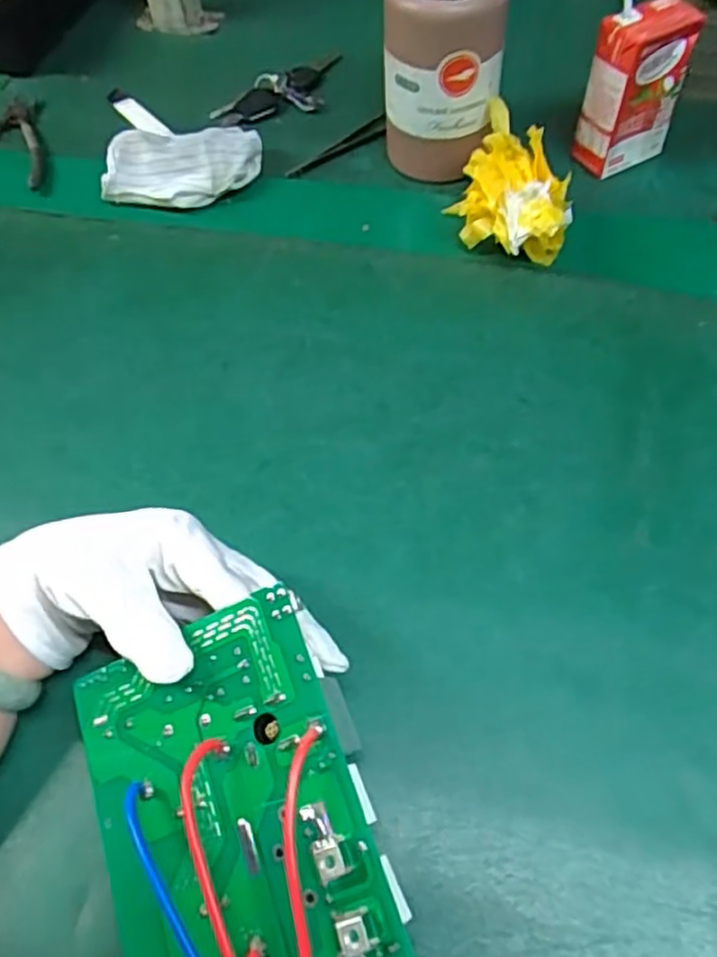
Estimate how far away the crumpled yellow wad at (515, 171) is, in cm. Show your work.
Opposite edges: (494, 98), (548, 266)
Actual size ≈ 13.4 cm
Apparent size = √((548 − 494)² + (266 − 98)²) = 176 px
Focal length ≈ 690 px
Distance = focal length × actual size / apparent size = 690 × 13.4 / 176 = 52.5 cm
